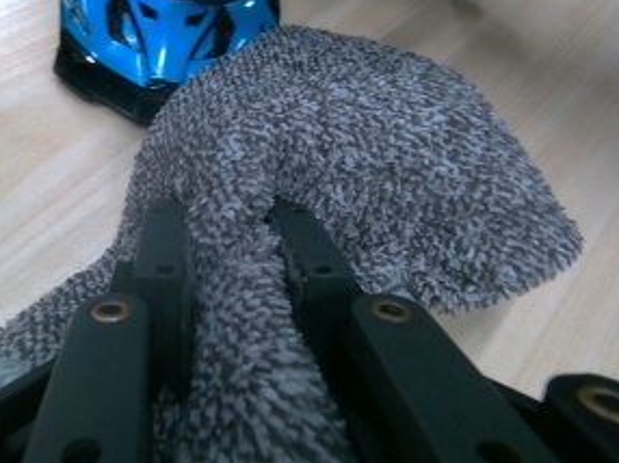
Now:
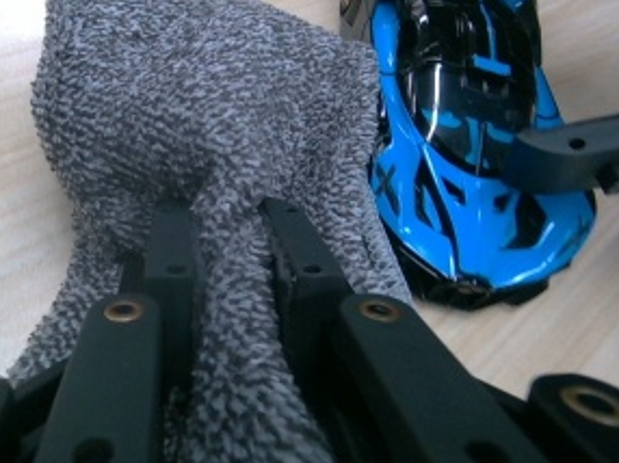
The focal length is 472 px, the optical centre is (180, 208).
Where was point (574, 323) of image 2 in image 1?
hidden
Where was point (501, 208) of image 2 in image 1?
[193, 24]
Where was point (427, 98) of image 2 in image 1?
out of view
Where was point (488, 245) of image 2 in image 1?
[178, 55]
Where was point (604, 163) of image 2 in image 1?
moved
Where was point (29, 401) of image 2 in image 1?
on the gripper
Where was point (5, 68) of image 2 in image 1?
out of view
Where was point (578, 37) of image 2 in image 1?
out of view
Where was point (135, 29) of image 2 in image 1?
out of view
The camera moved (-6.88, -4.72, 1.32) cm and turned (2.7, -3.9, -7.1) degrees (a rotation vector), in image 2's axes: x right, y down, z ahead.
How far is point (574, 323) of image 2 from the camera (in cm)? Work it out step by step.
In image 1: hidden, so can't triangulate
Estimated depth ~ 14.1 cm
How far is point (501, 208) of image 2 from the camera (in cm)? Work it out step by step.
In image 1: (193, 24)
Lens distortion: small
With the camera's turn undone = (193, 24) rotated by (-2.7, 3.9, 7.1) degrees = (246, 53)
Shift in x = 246 - 501 = -255 px
Pixels from centre = 246 - 180 = 66 px
Depth = (focal length * move right - pixels from centre * move ahead) / shift = (472 * (-6.88) - 66 * 1.32) / (-255) = (-3247.36 - 87.12) / (-255) = -3334.48 / (-255) = 13.1 cm
